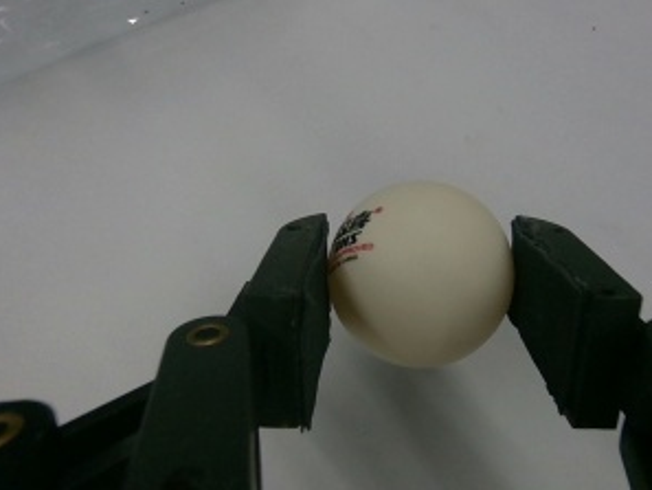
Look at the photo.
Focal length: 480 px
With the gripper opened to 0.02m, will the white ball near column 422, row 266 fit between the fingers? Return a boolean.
False
